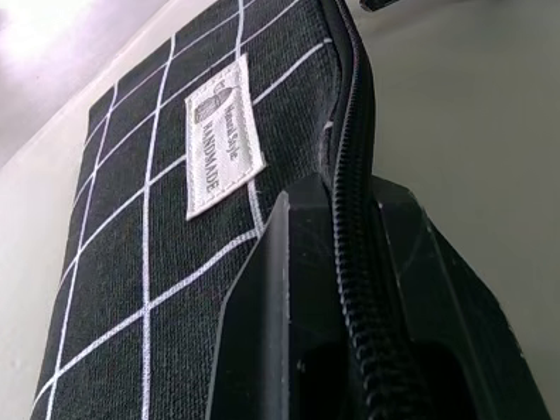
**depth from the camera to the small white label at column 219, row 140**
Close to 14.5 centimetres.

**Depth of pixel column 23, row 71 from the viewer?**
Somewhere near 37.0 centimetres.

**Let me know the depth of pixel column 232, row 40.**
17.9 centimetres, roughly.

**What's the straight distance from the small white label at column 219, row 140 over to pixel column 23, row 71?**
roughly 28.5 centimetres

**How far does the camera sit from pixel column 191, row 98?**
Close to 17.3 centimetres.

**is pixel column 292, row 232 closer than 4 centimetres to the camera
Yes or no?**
No

